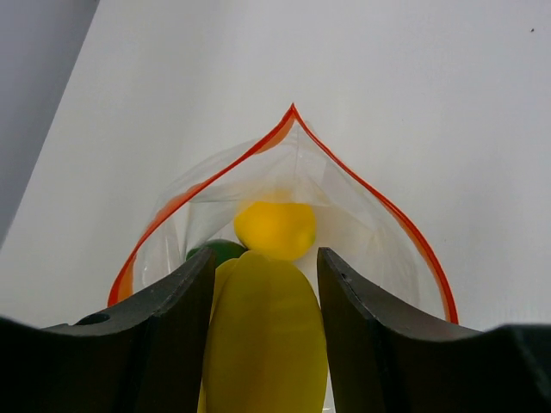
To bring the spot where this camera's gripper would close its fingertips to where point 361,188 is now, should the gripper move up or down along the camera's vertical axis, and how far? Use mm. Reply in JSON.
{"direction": "up", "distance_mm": 40}

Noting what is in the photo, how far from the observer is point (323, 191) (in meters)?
0.346

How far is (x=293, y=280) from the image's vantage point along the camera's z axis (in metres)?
0.132

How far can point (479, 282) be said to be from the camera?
276 mm

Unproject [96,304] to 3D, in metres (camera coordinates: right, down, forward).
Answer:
(-0.215, 0.114, 0.403)

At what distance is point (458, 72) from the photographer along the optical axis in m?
0.334

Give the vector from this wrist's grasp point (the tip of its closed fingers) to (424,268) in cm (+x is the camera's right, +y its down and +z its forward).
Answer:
(13.4, 3.1, 14.5)

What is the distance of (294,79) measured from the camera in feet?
1.306

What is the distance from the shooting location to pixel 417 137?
329mm

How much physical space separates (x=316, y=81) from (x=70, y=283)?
39.4cm

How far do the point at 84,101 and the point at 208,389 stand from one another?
54.5 cm

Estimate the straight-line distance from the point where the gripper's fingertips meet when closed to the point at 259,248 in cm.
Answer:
14.3

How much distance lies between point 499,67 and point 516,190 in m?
0.126

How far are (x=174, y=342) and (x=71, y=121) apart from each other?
550 mm

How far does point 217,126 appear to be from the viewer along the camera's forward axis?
0.417 metres

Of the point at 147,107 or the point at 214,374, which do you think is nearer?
the point at 214,374

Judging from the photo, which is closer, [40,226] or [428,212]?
[428,212]

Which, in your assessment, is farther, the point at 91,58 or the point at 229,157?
the point at 91,58

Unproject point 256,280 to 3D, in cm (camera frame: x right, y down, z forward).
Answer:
(-0.7, 2.6, 12.6)

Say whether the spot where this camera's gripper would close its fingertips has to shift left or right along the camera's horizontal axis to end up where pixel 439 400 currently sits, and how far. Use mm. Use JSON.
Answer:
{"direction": "right", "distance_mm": 29}

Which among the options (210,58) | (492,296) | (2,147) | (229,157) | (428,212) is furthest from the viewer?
(2,147)

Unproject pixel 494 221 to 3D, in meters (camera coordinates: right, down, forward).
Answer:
(0.187, 0.010, 0.286)

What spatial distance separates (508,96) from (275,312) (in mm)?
321

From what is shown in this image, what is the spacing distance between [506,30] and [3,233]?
2.275 ft

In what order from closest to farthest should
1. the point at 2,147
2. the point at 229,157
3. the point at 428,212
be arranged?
the point at 428,212 < the point at 229,157 < the point at 2,147

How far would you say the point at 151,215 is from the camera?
411 mm

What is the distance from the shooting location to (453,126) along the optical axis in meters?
0.320
